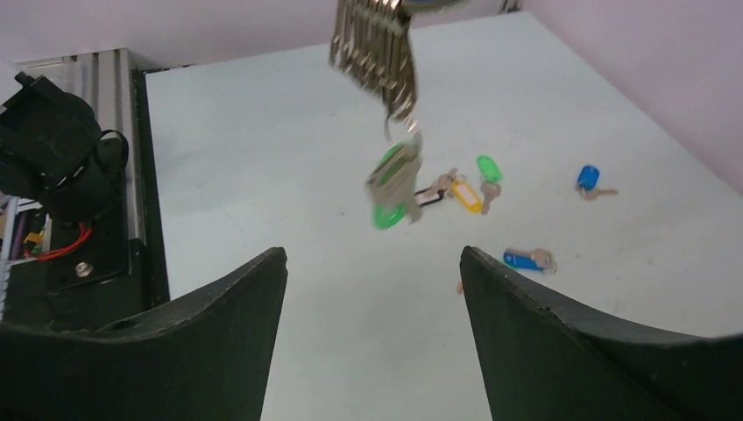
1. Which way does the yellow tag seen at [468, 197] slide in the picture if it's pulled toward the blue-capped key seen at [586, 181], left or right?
right
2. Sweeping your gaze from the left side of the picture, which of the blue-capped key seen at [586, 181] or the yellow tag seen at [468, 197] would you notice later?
the blue-capped key
